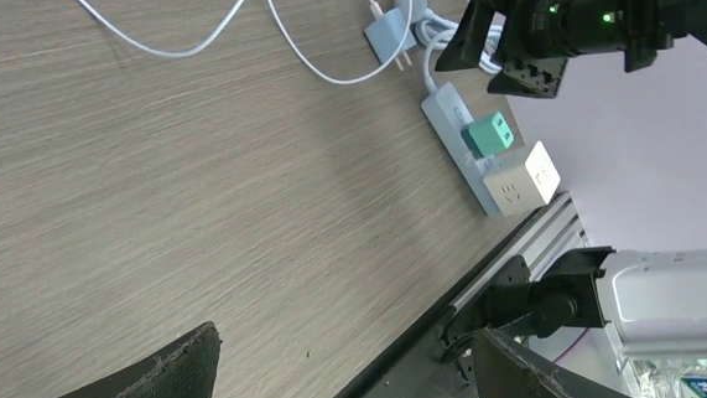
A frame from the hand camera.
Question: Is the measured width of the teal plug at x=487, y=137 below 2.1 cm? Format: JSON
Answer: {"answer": false}

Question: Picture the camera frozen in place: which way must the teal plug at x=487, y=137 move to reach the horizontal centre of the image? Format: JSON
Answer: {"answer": "left"}

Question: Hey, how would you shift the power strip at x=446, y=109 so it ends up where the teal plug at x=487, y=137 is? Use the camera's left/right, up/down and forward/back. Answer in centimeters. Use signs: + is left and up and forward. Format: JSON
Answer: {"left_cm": -4.5, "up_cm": -3.4, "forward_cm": -1.0}

